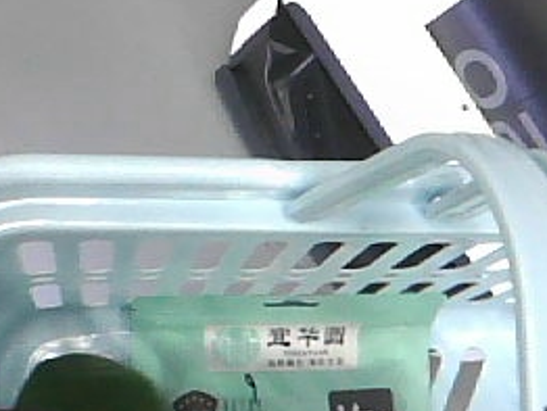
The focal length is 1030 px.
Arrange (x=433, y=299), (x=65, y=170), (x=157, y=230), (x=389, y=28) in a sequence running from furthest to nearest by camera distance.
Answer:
(x=389, y=28)
(x=433, y=299)
(x=157, y=230)
(x=65, y=170)

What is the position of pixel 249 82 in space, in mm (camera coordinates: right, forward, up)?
(-25, 1062, 127)

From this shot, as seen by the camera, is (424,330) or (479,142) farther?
(424,330)

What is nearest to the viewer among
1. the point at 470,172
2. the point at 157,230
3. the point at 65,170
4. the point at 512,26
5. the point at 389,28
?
the point at 470,172

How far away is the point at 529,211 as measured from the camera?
20.2 cm

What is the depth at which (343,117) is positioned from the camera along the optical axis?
975 mm

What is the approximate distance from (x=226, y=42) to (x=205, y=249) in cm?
94.8

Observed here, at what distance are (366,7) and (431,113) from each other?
0.115m

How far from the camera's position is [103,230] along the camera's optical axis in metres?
0.262

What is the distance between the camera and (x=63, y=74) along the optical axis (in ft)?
3.815

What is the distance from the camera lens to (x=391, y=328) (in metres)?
0.411

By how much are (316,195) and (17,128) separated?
3.036 feet

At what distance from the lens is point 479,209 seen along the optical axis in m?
0.280

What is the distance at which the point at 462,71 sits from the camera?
0.946m

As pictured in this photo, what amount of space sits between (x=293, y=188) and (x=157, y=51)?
95.6 centimetres

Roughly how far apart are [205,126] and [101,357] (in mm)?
841

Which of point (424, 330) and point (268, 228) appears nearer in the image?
point (268, 228)

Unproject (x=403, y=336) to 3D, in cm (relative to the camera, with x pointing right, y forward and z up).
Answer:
(5.2, 41.4, -5.3)

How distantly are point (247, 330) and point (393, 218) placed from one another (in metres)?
0.129

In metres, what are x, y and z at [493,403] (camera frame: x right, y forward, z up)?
(0.093, 0.435, -0.084)

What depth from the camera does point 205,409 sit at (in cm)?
39.2

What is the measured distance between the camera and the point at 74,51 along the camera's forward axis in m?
1.170

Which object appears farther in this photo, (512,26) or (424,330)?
(512,26)
